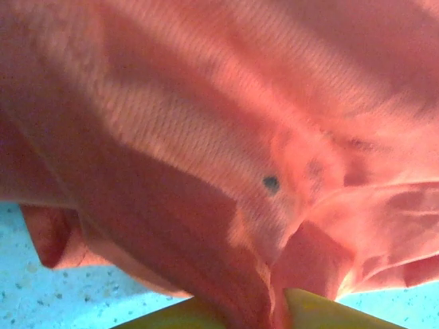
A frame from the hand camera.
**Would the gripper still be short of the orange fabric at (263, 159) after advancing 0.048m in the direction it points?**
no

